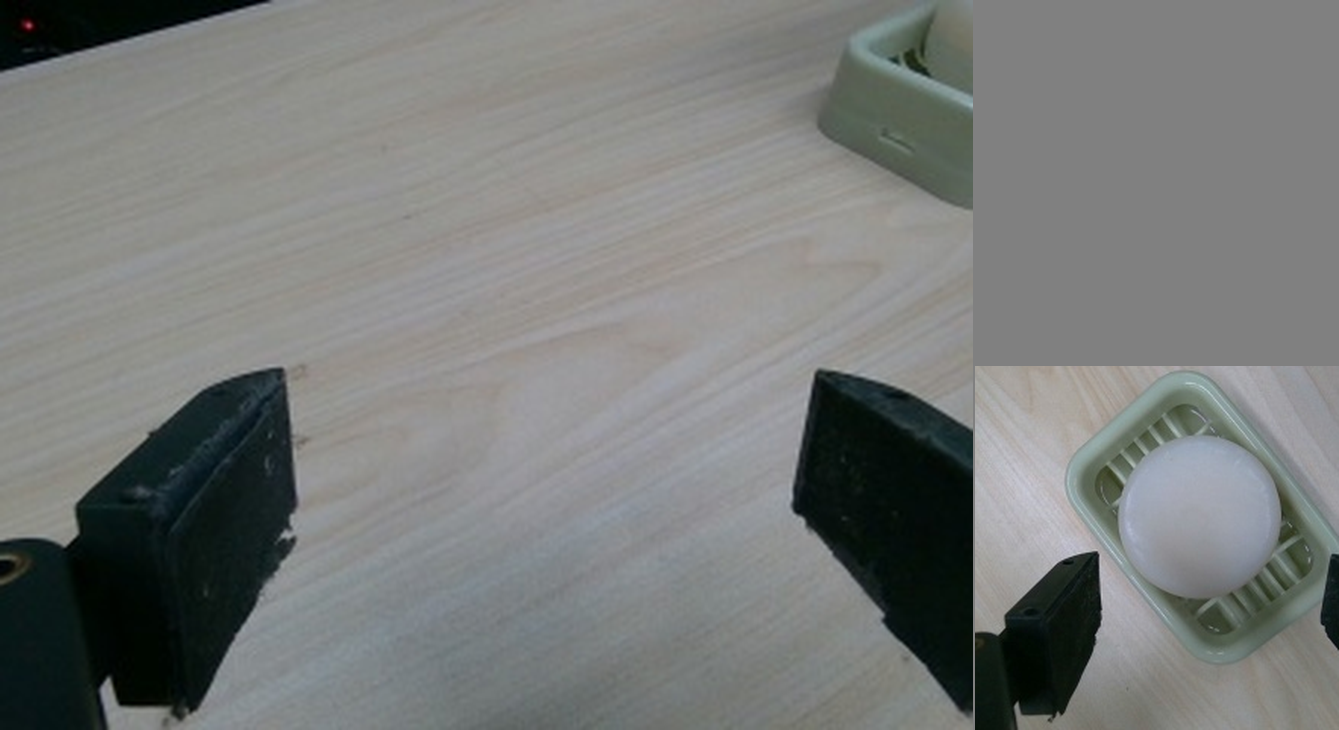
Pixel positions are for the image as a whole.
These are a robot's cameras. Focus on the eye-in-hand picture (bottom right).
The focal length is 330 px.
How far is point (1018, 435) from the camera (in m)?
0.181
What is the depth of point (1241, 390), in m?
0.167
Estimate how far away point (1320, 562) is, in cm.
14.9
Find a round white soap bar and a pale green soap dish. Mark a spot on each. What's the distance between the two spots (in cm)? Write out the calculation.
Round white soap bar: at (1200, 515), depth ≈ 12.4 cm
Pale green soap dish: at (1087, 480), depth ≈ 14.8 cm
Difference across the image ≈ 5.2 cm
Depth difference = 14.8 - 12.4 = 2.4 cm
Straight-line distance = sqrt(difference across the image^2 + depth difference^2) = sqrt(5.2^2 + 2.4^2) = 5.7 cm
